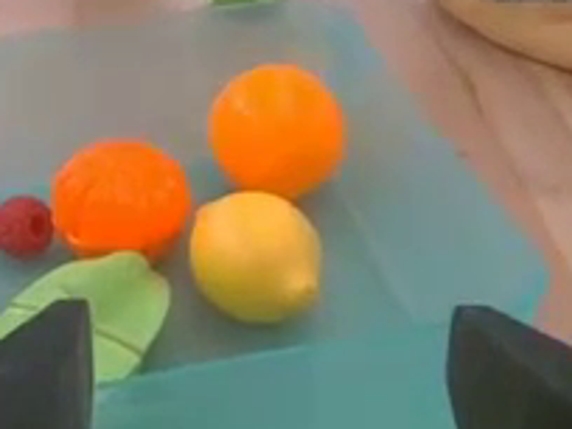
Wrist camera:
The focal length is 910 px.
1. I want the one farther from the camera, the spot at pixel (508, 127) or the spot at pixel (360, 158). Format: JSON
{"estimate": "spot at pixel (508, 127)"}
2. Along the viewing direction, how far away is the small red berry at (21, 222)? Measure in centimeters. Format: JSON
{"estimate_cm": 33.4}
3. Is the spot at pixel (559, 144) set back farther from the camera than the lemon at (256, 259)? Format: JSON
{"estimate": true}
